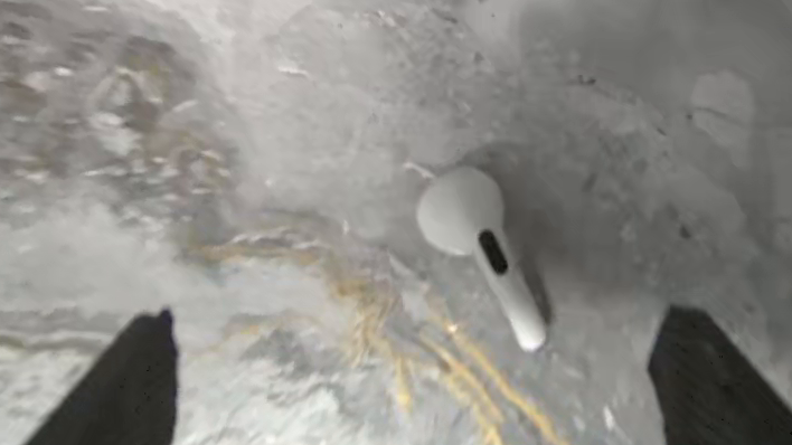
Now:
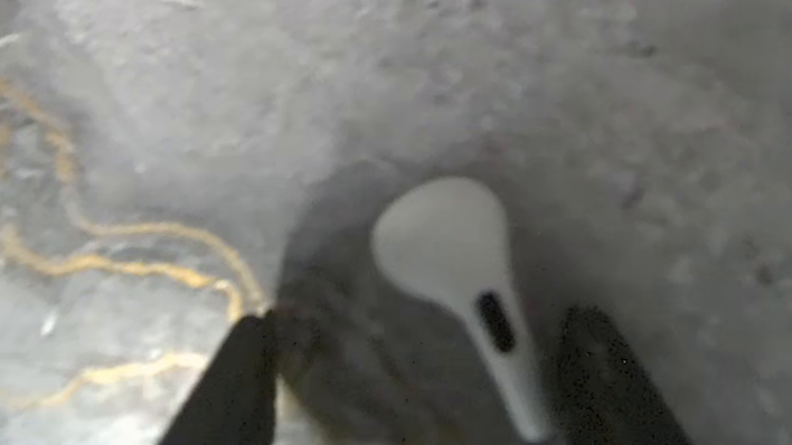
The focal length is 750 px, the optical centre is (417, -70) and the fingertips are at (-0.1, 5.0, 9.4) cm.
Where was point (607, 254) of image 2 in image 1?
[577, 223]
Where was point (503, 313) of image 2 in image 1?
[498, 246]
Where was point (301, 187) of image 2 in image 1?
[371, 189]
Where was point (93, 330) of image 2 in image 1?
[239, 297]
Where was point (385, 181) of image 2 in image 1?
[425, 181]
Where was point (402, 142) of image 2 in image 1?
[435, 154]
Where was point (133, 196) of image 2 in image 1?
[265, 202]
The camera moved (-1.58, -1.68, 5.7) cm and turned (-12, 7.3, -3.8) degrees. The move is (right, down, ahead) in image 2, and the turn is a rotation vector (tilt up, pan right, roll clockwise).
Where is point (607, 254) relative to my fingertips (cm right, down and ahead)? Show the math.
In image 1: (577, 223)
Lens distortion: small
Without the rotation = (577, 223) rotated by (12, -7.3, 3.8) degrees = (460, 56)
Parallax in y = 56 - 254 = -198 px
Pixels from centre = 56 - (-70) = 126 px
Depth = (focal length * move down - pixels from centre * move ahead) / parallax = (750 * (-1.68) - 126 * 5.7) / (-198) = (-1260 - 718.2) / (-198) = -1978.2 / (-198) = 10.0 cm
Right of the camera: about 2.6 cm
Down from the camera: about 4.1 cm
From the fingertips = (right, down, depth) - fingertips = (2.6, 4.1, 10.0) - (-0.1, 5.0, 9.4) = (2.7, -0.9, 0.6) cm
Between the fingers? maybe
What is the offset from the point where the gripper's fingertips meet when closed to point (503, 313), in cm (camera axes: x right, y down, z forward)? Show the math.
In image 1: (498, 246)
Lens distortion: small
Without the rotation = (498, 246) rotated by (12, -7.3, 3.8) degrees = (385, 74)
Parallax in y = 74 - 313 = -239 px
Pixels from centre = 74 - (-70) = 144 px
Depth = (focal length * move down - pixels from centre * move ahead) / parallax = (750 * (-1.68) - 144 * 5.7) / (-239) = (-1260 - 820.8) / (-239) = -2080.8 / (-239) = 8.7 cm
Right of the camera: about 1.0 cm
Down from the camera: about 4.2 cm
From the fingertips = (right, down, depth) - fingertips = (1.0, 4.2, 8.7) - (-0.1, 5.0, 9.4) = (1.1, -0.8, -0.7) cm
Between the fingers? maybe
